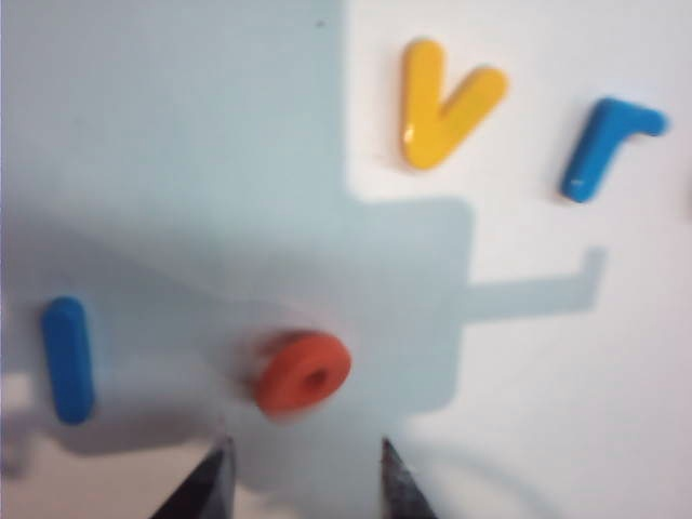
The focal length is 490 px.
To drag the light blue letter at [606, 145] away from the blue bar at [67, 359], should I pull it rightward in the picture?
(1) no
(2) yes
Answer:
(2) yes
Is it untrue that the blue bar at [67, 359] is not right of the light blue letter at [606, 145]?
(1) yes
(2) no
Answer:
(2) no
